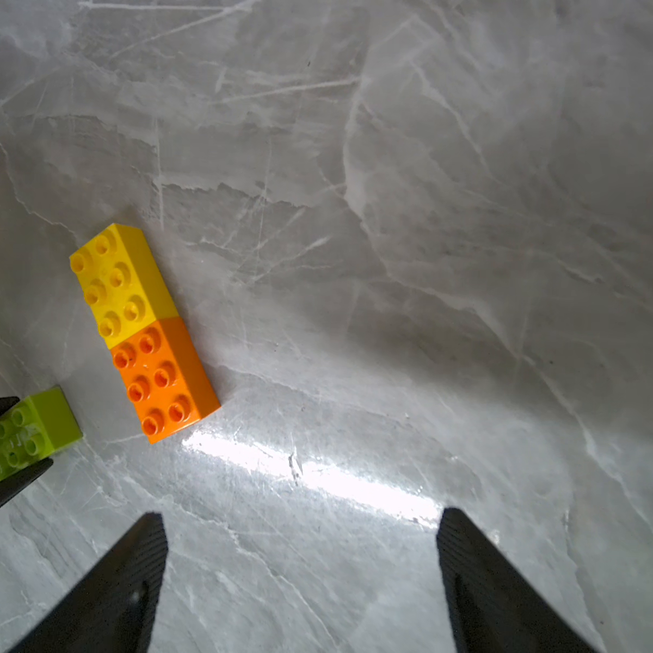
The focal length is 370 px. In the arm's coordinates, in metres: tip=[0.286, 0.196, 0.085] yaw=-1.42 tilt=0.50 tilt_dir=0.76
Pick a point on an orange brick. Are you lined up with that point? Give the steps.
Orange brick: at (159, 365)
Spot straight below the gripper: (343, 432)
Error right in the image ≈ -0.083 m
Error up in the image ≈ 0.028 m
Image right, in the arm's axes = (cos(yaw), sin(yaw)) = (cos(-1.42), sin(-1.42)) = (0.150, -0.989)
Image up, in the arm's axes = (-sin(yaw), cos(yaw)) = (0.989, 0.150)
Move = error right × image right + error up × image up = -0.083 × (0.150, -0.989) + 0.028 × (0.989, 0.150) = (0.015, 0.086) m
Target = tip + move = (0.286, 0.196) + (0.015, 0.086) = (0.301, 0.282) m
Distance to move = √(0.015² + 0.086²) = 0.087 m
Lined up (within 0.02 m)? 0.087 ≥ 0.02, so no
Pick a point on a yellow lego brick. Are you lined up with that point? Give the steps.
Yellow lego brick: at (115, 266)
Spot straight below the gripper: (343, 432)
Error right in the image ≈ -0.105 m
Error up in the image ≈ 0.072 m
Image right, in the arm's axes = (cos(yaw), sin(yaw)) = (cos(-1.42), sin(-1.42)) = (0.150, -0.989)
Image up, in the arm's axes = (-sin(yaw), cos(yaw)) = (0.989, 0.150)
Move = error right × image right + error up × image up = -0.105 × (0.150, -0.989) + 0.072 × (0.989, 0.150) = (0.055, 0.115) m
Target = tip + move = (0.286, 0.196) + (0.055, 0.115) = (0.341, 0.311) m
Distance to move = √(0.055² + 0.115²) = 0.127 m
Lined up (within 0.02 m)? 0.127 ≥ 0.02, so no
